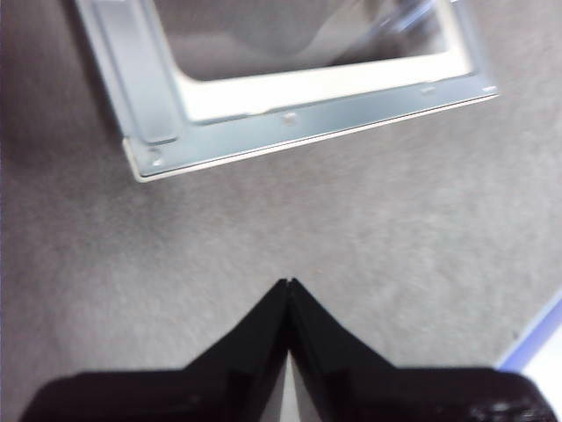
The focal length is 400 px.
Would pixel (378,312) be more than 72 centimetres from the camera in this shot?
No
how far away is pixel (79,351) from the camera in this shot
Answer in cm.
I'd say 19.1 centimetres.
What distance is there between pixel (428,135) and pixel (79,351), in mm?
Around 298 millimetres, point to point.
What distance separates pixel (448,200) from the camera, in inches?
13.7 inches from the camera.
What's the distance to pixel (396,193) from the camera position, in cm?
31.5 centimetres.
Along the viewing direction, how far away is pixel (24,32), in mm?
Roughly 196 millimetres from the viewpoint.
